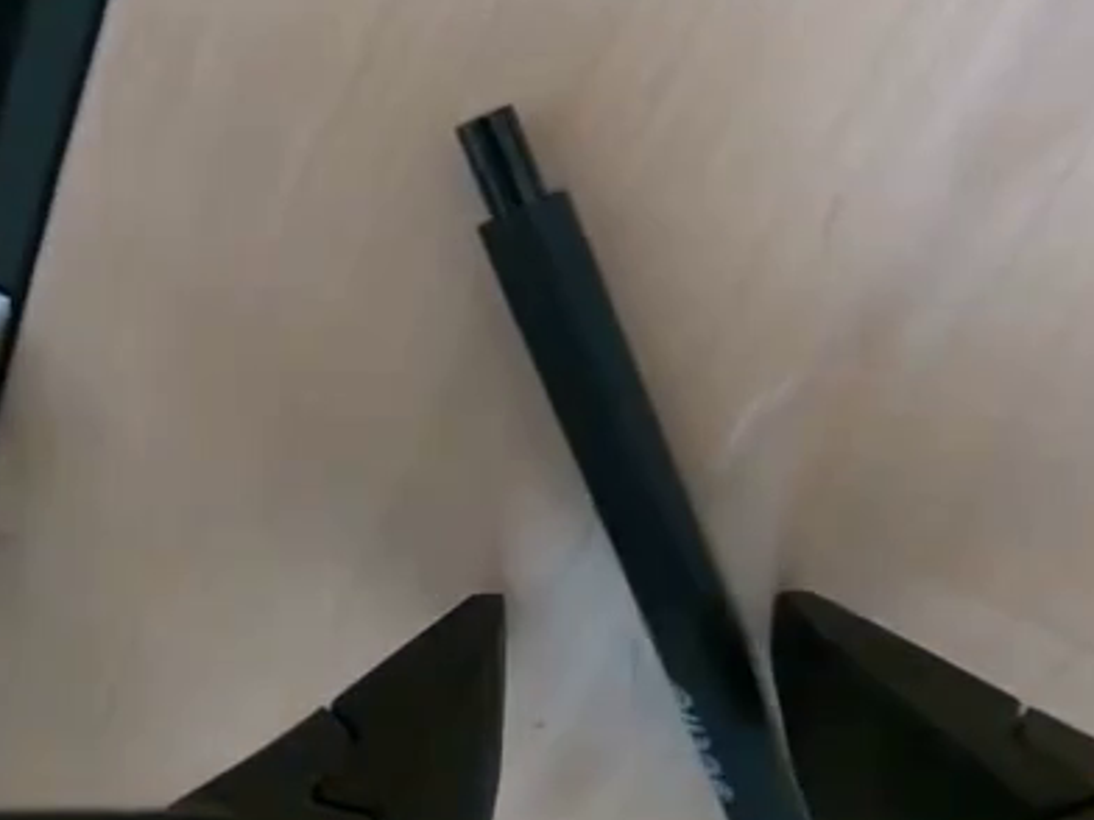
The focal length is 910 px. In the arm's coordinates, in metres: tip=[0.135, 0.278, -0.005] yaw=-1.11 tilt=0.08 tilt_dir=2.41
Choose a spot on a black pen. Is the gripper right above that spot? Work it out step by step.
Black pen: pixel (618, 500)
Spot straight below the gripper: (638, 629)
Gap right in the image ≈ -0.003 m
Gap up in the image ≈ 0.017 m
Image right, in the arm's axes = (cos(yaw), sin(yaw)) = (cos(-1.11), sin(-1.11)) = (0.445, -0.896)
Image up, in the arm's axes = (-sin(yaw), cos(yaw)) = (0.896, 0.445)
Move = gap right × image right + gap up × image up = -0.003 × (0.445, -0.896) + 0.017 × (0.896, 0.445) = (0.014, 0.010) m
Goal = tip + move = (0.135, 0.278) + (0.014, 0.010) = (0.149, 0.288) m
Distance to move = √(0.014² + 0.010²) = 0.017 m
Lined up (within 0.02 m)? 0.017 < 0.02, so yes
